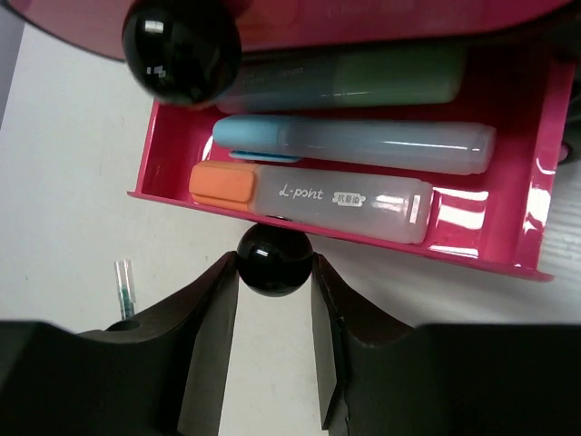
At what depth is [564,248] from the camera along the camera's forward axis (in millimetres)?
165

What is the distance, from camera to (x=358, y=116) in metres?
0.143

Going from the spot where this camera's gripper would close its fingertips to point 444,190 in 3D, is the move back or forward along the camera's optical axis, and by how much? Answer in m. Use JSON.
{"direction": "back", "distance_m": 0.019}

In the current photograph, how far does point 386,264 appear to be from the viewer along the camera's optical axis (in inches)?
8.29

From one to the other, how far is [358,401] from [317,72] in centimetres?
11.5

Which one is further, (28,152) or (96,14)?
(28,152)

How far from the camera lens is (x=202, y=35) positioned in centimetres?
8.7

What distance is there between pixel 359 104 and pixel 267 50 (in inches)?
1.51

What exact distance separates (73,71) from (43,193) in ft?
0.569

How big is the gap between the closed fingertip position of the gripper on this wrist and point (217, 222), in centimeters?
15.4

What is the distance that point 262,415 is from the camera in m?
0.245

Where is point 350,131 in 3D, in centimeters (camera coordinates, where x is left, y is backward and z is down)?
(-2.2, -13.1, -3.4)

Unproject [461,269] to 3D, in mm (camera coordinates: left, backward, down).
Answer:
(-91, -187, 24)

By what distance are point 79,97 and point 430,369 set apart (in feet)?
1.804

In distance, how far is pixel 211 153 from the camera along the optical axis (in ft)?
0.609

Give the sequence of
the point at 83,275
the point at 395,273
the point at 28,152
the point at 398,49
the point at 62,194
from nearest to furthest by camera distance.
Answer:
the point at 398,49
the point at 395,273
the point at 83,275
the point at 62,194
the point at 28,152

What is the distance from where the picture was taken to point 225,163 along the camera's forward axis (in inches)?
6.61

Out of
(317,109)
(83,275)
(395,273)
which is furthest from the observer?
(83,275)

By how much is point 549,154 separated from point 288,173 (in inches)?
3.48

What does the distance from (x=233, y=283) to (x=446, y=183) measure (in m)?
0.087

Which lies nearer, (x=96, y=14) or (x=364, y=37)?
(x=364, y=37)

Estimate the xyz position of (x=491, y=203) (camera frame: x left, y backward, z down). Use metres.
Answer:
(-0.069, -0.122, -0.007)

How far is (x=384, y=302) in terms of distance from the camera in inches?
8.21

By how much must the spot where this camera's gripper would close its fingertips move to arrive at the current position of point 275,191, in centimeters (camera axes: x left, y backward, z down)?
(0.0, 0.1, -3.0)

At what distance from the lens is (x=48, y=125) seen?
0.509 meters

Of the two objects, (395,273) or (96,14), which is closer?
(96,14)

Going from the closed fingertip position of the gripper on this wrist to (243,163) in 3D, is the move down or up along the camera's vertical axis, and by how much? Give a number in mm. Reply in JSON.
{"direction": "up", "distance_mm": 44}
